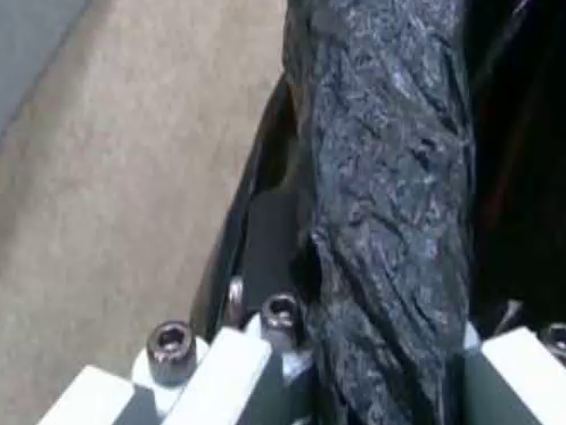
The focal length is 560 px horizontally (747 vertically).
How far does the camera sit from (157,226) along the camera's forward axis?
479 millimetres

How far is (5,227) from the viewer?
18.78 inches

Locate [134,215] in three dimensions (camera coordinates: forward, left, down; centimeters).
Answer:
(48.2, 12.8, 0.2)

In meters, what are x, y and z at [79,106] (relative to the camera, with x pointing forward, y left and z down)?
(0.521, 0.193, -0.076)

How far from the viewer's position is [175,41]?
0.55m

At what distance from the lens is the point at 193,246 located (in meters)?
0.47

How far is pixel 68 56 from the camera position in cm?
54.0

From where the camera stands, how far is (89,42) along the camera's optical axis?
548 mm

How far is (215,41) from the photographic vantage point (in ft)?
1.81

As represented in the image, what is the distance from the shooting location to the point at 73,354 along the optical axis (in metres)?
0.44

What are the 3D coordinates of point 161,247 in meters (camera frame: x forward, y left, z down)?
(0.472, 0.103, 0.022)

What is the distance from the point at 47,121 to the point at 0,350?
163 millimetres

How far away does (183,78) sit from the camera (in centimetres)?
53.5
